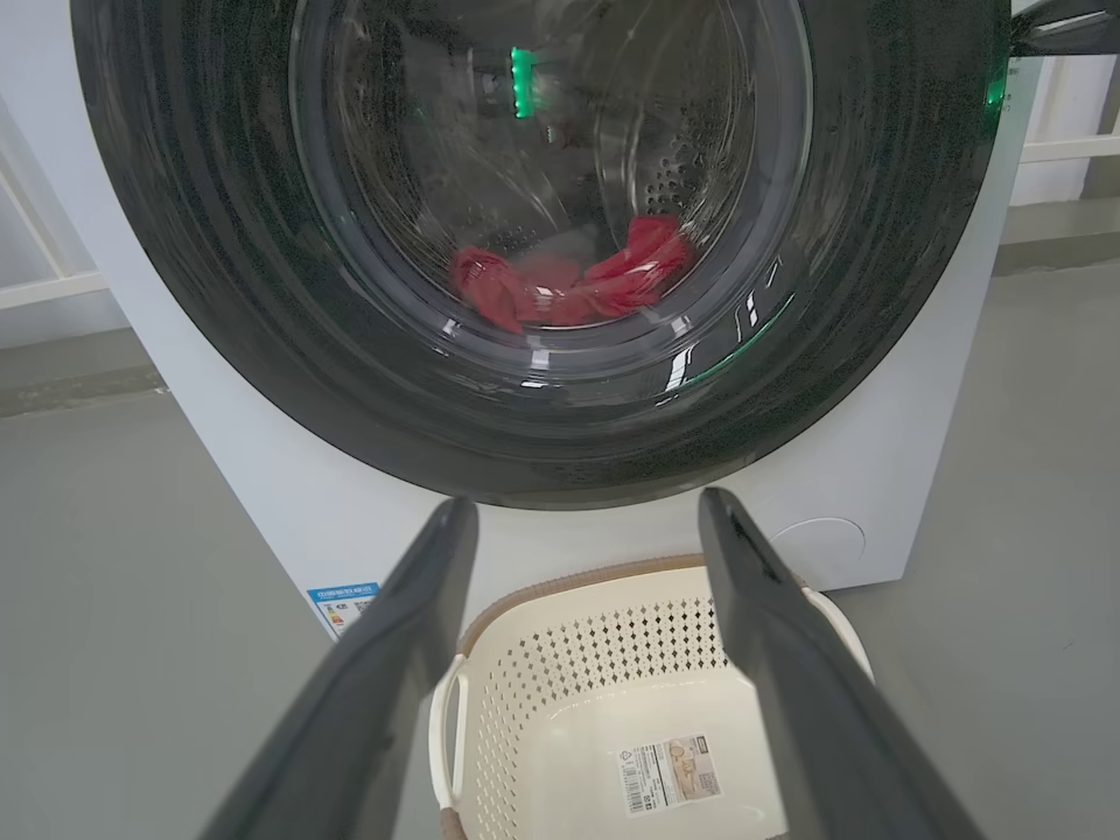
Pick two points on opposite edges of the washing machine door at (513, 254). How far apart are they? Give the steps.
Physical size: about 42.5 cm
Opposite edges: (147, 254), (952, 254)
Size in the image = 952 - 147 = 805 px
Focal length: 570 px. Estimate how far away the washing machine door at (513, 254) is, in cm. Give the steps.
Depth = focal length * physical size / size in the image = 570 * 42.5 / 805 = 30.1 cm
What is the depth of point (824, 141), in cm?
30.9
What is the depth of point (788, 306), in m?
0.350
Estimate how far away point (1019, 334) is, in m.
0.906
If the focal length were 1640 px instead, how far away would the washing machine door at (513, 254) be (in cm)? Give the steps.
Depth = focal length * physical size / size in the image = 1640 * 42.5 / 805 = 86.6 cm
